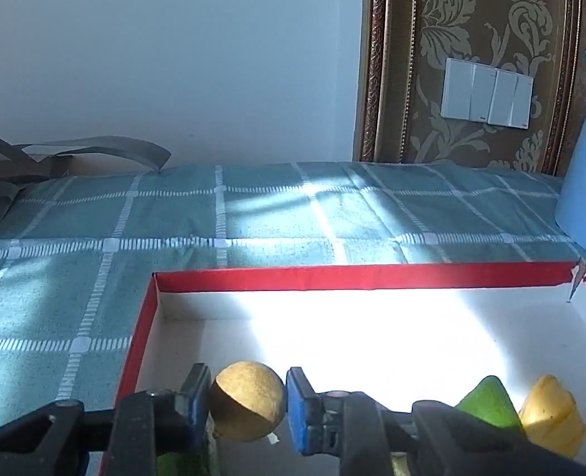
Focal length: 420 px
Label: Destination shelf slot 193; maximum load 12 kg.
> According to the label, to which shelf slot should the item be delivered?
The item should be delivered to shelf slot 193.
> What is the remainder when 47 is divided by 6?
The remainder is 5
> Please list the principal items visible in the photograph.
Gripper, round tan object, red-rimmed box, green and yellow items, checked cloth, wall switches
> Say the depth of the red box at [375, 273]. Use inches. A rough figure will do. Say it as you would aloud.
ten inches
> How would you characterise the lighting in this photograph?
Bright patches of light fall across the cloth and the box interior, with softer shadow elsewhere.
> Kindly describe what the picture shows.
A dark gripper holds a round tan object above a white-lined box with a red rim, which rests on a checked cloth and contains green and yellow items.
